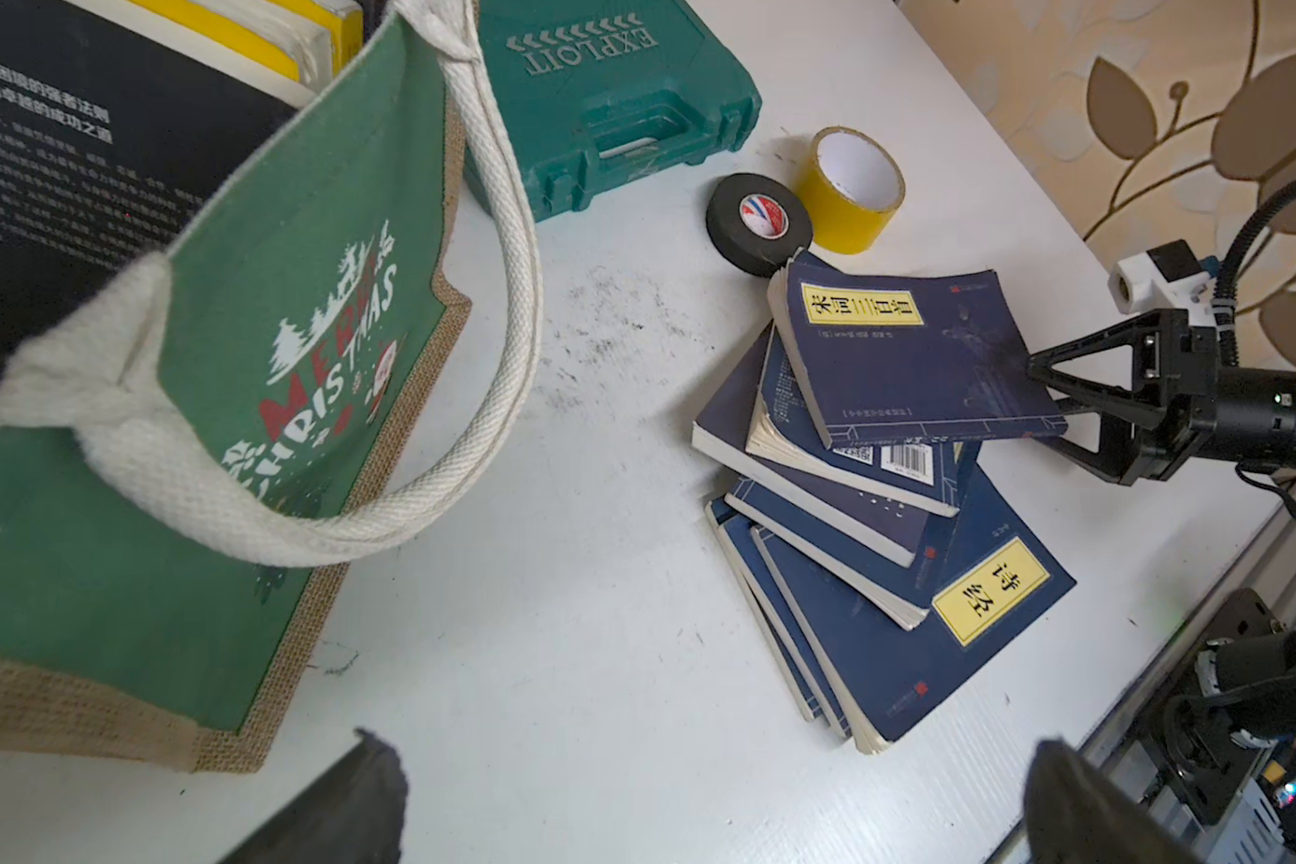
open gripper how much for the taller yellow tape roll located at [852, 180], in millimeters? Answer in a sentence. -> The taller yellow tape roll located at [852, 180] measures 78 millimeters across.
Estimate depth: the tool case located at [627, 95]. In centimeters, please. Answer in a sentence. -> The range from the camera to the tool case located at [627, 95] is 45.7 centimeters.
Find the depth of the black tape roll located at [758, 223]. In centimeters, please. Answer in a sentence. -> In this image, the depth of the black tape roll located at [758, 223] is roughly 49.4 centimeters.
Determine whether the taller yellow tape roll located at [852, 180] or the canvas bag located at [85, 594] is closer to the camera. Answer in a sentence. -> Looking at the taller yellow tape roll located at [852, 180] and the canvas bag located at [85, 594], the camera sits closer to the canvas bag.
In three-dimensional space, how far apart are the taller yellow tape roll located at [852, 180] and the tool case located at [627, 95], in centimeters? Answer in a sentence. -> The distance from the taller yellow tape roll located at [852, 180] to the tool case located at [627, 95] is 19.1 centimeters.
